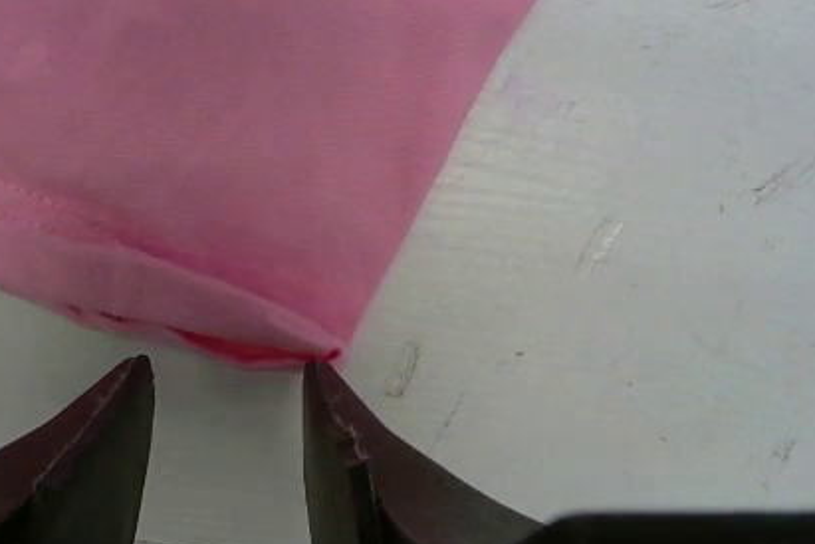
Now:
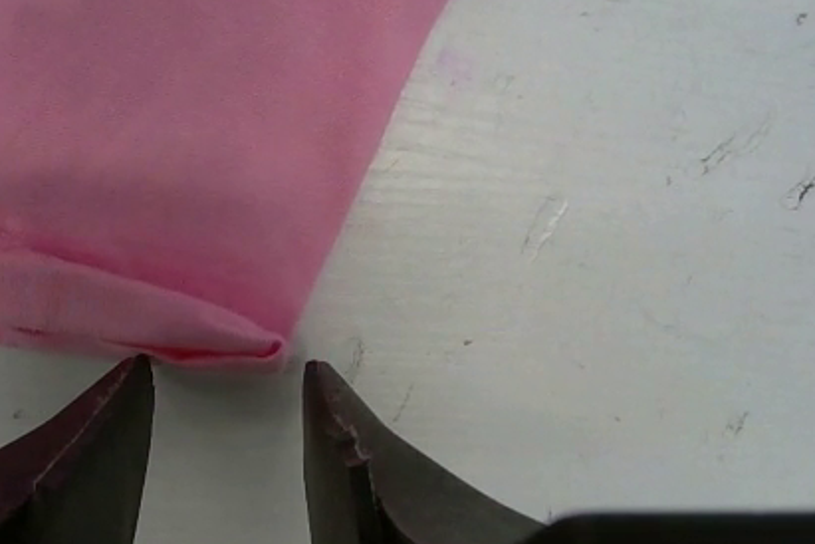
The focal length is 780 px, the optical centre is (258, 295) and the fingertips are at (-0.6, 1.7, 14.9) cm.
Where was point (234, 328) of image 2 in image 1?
[298, 329]
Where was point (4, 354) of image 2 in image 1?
[87, 336]
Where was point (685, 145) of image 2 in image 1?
[738, 175]
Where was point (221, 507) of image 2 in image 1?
[273, 501]
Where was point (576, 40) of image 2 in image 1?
[636, 71]
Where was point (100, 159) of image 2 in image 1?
[188, 162]
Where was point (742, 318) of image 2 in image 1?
[791, 346]
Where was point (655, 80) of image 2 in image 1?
[711, 111]
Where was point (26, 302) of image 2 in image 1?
[111, 290]
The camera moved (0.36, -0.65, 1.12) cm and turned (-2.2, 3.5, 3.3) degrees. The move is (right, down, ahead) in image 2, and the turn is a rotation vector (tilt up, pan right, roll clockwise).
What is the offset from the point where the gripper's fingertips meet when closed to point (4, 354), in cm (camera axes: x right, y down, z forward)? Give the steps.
Same point in image 1: (87, 336)
Lens distortion: small
Corrected for the turn = (87, 336) rotated by (2.2, -3.5, -3.3) degrees = (38, 318)
Shift in y = 318 - 354 = -36 px
Pixels from centre = 318 - 295 = 23 px
Depth = (focal length * move down - pixels from centre * move ahead) / shift = (780 * (-0.65) - 23 * 1.12) / (-36) = (-507 - 25.76) / (-36) = -532.76 / (-36) = 14.8 cm
Right of the camera = (x - centre x) * depth / focal length = (4 - 258) * 14.8 / 780 = -4.8 cm
Down from the camera = (y - centre y) * depth / focal length = (354 - 295) * 14.8 / 780 = 1.1 cm
Offset = (right, down, depth) - fingertips = (-4.8, 1.1, 14.8) - (-0.6, 1.7, 14.9) = (-4.2, -0.6, -0.1) cm
Would the fingertips close on that exact spot? maybe
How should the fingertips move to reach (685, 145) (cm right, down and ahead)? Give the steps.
Same point in image 1: (738, 175)
Lens distortion: small
Corrected for the turn = (738, 175) rotated by (2.2, -3.5, -3.3) degrees = (670, 123)
Shift in y = 123 - 145 = -22 px
Pixels from centre = 123 - 295 = -172 px
Depth = (focal length * move down - pixels from centre * move ahead) / shift = (780 * (-0.65) - (-172) * 1.12) / (-22) = (-507 - (-192.64)) / (-22) = -314.36 / (-22) = 14.3 cm
Right of the camera = (x - centre x) * depth / focal length = (685 - 258) * 14.3 / 780 = 7.8 cm
Down from the camera = (y - centre y) * depth / focal length = (145 - 295) * 14.3 / 780 = -2.8 cm
Offset = (right, down, depth) - fingertips = (7.8, -2.8, 14.3) - (-0.6, 1.7, 14.9) = (8.4, -4.5, -0.6) cm
Would the fingertips close on that exact spot? no
